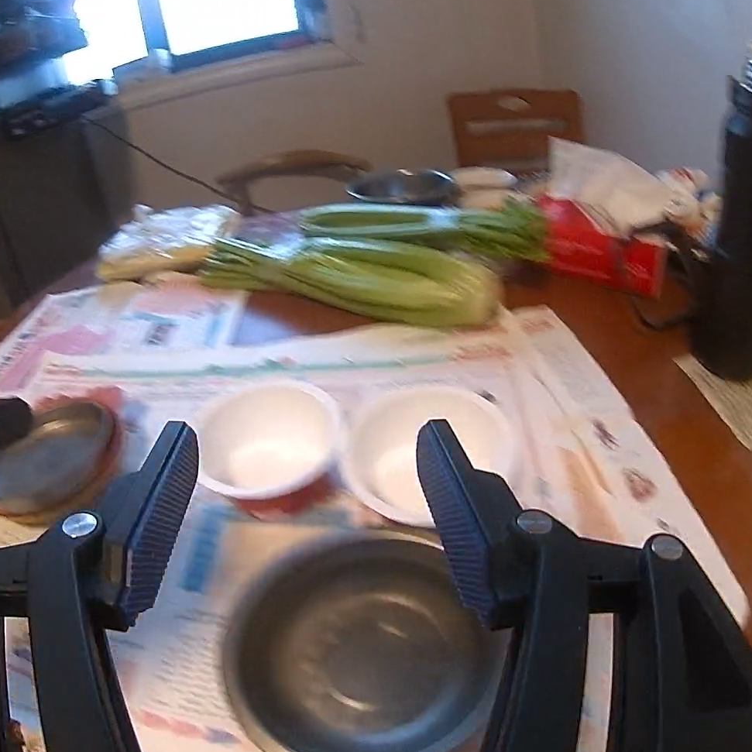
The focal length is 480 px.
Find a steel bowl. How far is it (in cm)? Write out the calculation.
Pixel: (386, 186)
Endpoints: (347, 187), (458, 187)
Apparent size = 458 − 347 = 111 px
Real size ≈ 17.3 cm
Depth = focal length × real size ÷ apparent size = 480 × 17.3 ÷ 111 = 74.8 cm
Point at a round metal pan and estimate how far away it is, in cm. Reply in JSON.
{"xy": [356, 658], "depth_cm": 20.7}
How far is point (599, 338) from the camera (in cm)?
40.5
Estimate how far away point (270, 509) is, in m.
0.288
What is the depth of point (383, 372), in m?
0.421
